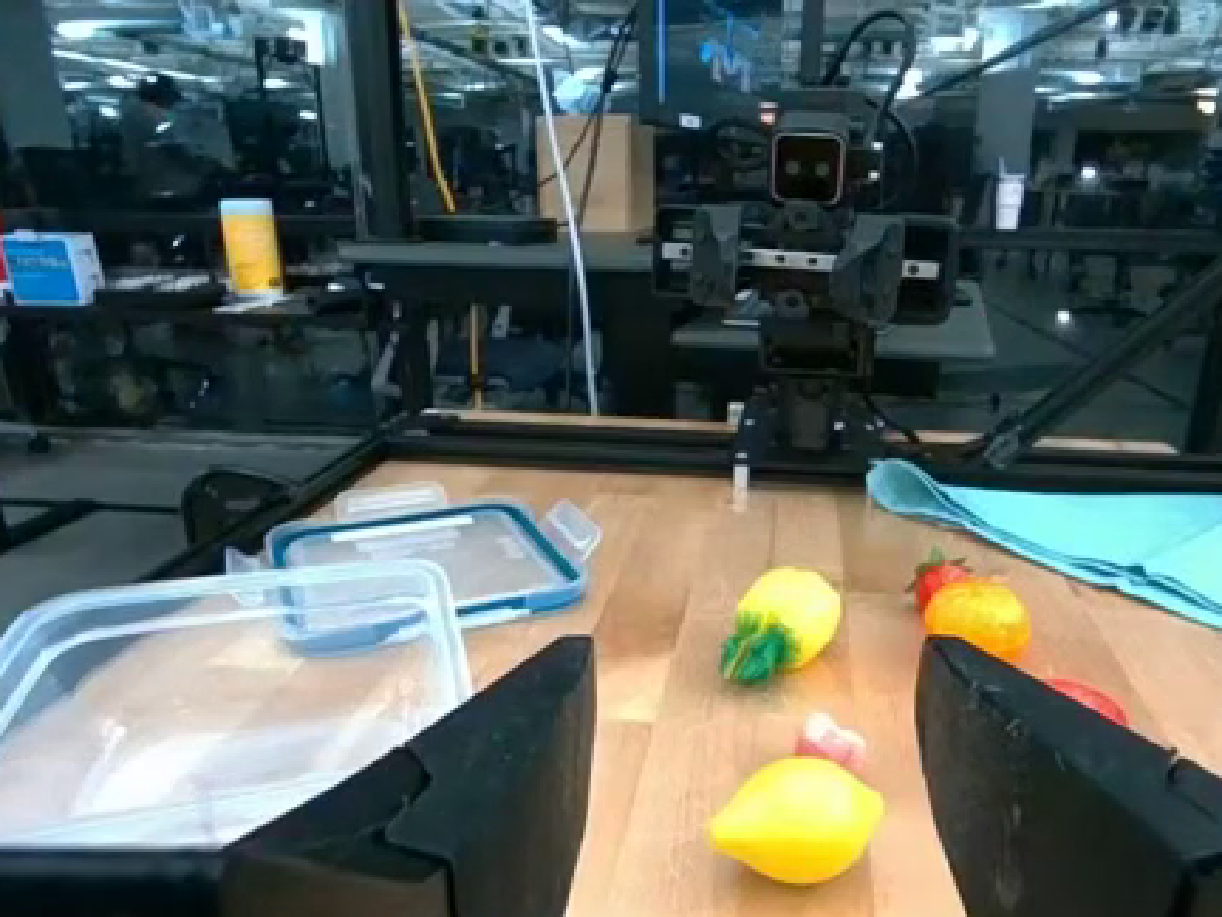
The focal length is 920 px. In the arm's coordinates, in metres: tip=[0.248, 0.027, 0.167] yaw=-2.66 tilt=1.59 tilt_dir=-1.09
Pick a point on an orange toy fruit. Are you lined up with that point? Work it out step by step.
Orange toy fruit: at (974, 612)
Where the gripper would land if lowered vertically: below the image
Gap right in the image ≈ 0.143 m
Gap up in the image ≈ 0.330 m
Image right, in the arm's axes = (cos(yaw), sin(yaw)) = (cos(-2.66), sin(-2.66)) = (-0.886, -0.463)
Image up, in the arm's axes = (-sin(yaw), cos(yaw)) = (0.463, -0.886)
Move = gap right * image right + gap up * image up = 0.143 * (-0.886, -0.463) + 0.330 * (0.463, -0.886) = (0.026, -0.359) m
Target = tip + move = (0.248, 0.027) + (0.026, -0.359) = (0.274, -0.332) m
Distance to move = sqrt(0.026^2 + (-0.359)^2) = 0.360 m
Lined up (within 0.02 m)? 0.360 >= 0.02, so no
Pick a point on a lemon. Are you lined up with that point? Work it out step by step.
Lemon: at (793, 825)
Where the gripper would land if lowered vertically: below the image
Gap right in the image ≈ 0.032 m
Gap up in the image ≈ 0.166 m
Image right, in the arm's axes = (cos(yaw), sin(yaw)) = (cos(-2.66), sin(-2.66)) = (-0.886, -0.463)
Image up, in the arm's axes = (-sin(yaw), cos(yaw)) = (0.463, -0.886)
Move = gap right * image right + gap up * image up = 0.032 * (-0.886, -0.463) + 0.166 * (0.463, -0.886) = (0.049, -0.162) m
Target = tip + move = (0.248, 0.027) + (0.049, -0.162) = (0.297, -0.135) m
Distance to move = sqrt(0.049^2 + (-0.162)^2) = 0.169 m
Lined up (within 0.02 m)? 0.169 >= 0.02, so no
